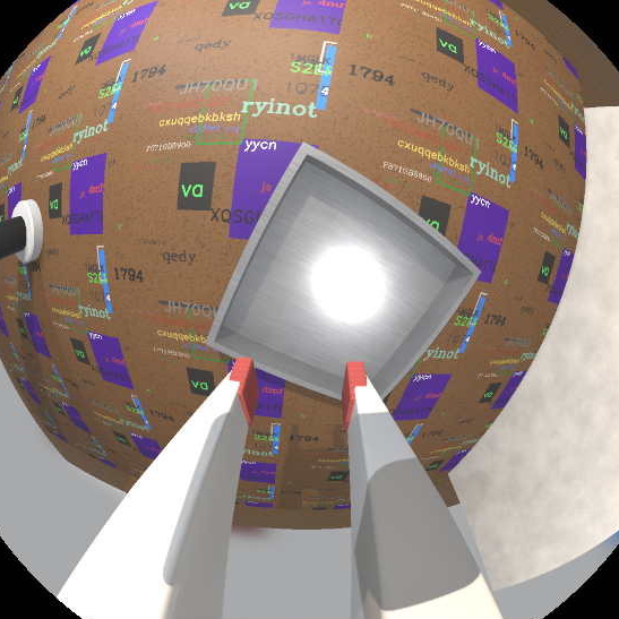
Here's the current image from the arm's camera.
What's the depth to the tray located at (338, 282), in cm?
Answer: 21.4
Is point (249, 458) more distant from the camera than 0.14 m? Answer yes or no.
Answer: Yes
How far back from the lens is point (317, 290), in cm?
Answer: 21.7
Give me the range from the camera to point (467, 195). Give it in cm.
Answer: 18.3
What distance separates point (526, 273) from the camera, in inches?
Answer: 8.6
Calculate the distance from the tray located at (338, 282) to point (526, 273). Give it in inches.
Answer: 10.0
